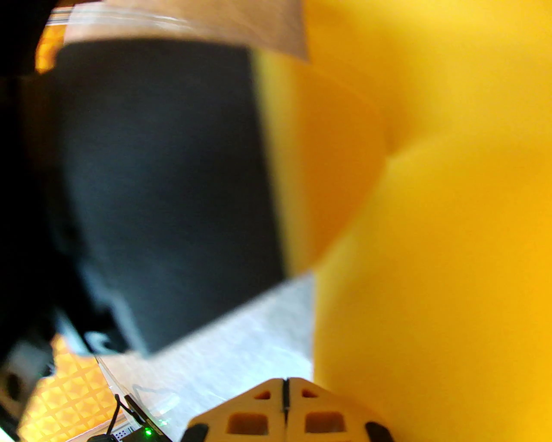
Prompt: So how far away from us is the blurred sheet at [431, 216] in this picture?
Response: From the look of it, the blurred sheet at [431, 216] is 2.5 in from the camera.

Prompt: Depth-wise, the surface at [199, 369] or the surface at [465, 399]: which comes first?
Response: The surface at [199, 369] and the surface at [465, 399] differ in depth, and the closer of them is the surface at [465, 399].

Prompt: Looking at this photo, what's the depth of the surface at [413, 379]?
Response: Relative to the camera, the surface at [413, 379] sits at a depth of 3.0 in.

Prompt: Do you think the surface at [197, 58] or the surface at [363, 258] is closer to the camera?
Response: Between the surface at [197, 58] and the surface at [363, 258], the one more in the foreground is the surface at [197, 58].

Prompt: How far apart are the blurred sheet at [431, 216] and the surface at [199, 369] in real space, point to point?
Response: In the real scene, the blurred sheet at [431, 216] and the surface at [199, 369] are separated by 6.2 in, point to point.

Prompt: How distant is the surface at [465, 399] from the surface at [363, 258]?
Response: The real-world distance between the surface at [363, 258] and the surface at [465, 399] is approximately 2.4 in.

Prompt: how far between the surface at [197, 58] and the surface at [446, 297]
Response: Going straight from the surface at [197, 58] to the surface at [446, 297] covers 3.0 in.

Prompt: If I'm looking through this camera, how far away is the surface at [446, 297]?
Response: The surface at [446, 297] has a depth from the camera of 2.6 in.

